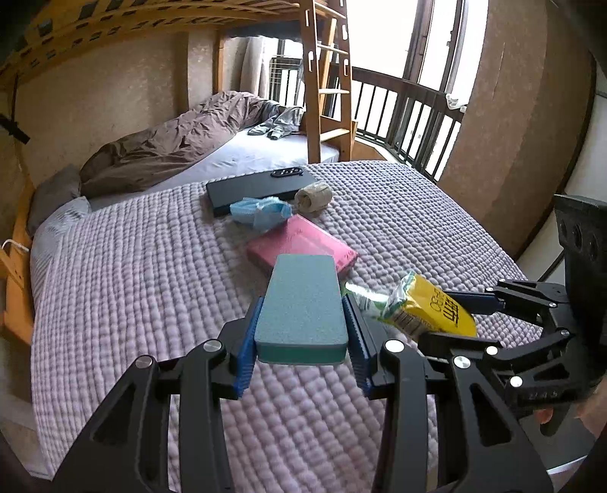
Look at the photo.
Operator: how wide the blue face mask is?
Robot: 34mm
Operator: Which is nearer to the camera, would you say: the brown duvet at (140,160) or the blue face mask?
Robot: the blue face mask
